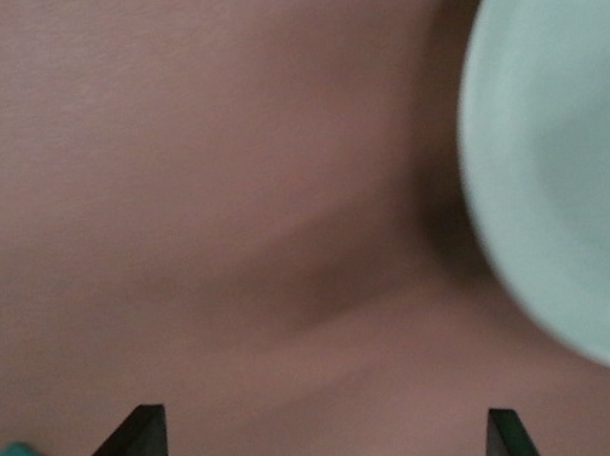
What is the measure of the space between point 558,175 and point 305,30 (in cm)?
9.9

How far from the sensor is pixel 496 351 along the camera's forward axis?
21.6cm

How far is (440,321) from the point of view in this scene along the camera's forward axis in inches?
8.35

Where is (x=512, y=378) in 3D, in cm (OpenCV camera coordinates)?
(8.6, 6.3, 22.1)

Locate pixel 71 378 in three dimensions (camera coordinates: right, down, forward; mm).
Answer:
(-91, 59, 227)

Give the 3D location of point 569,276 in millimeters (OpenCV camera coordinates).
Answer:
(97, 18, 193)

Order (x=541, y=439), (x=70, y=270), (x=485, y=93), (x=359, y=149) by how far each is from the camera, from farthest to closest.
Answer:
(x=541, y=439)
(x=70, y=270)
(x=359, y=149)
(x=485, y=93)

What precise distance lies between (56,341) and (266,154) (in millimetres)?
110

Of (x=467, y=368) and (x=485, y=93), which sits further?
(x=467, y=368)

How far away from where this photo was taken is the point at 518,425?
130 millimetres

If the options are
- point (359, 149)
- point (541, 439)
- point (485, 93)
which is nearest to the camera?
point (485, 93)

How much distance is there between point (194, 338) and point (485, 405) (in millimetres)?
123

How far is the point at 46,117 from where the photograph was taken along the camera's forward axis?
0.623ft

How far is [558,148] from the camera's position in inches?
7.10

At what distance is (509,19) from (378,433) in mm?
171

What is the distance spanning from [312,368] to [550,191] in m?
0.11

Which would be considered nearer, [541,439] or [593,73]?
[593,73]

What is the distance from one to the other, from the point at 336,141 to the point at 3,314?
140 mm

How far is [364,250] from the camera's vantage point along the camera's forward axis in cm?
20.3

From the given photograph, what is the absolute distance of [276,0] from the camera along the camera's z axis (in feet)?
0.57

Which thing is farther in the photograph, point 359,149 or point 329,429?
point 329,429

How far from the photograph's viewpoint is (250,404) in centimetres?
22.9

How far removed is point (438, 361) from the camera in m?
0.22
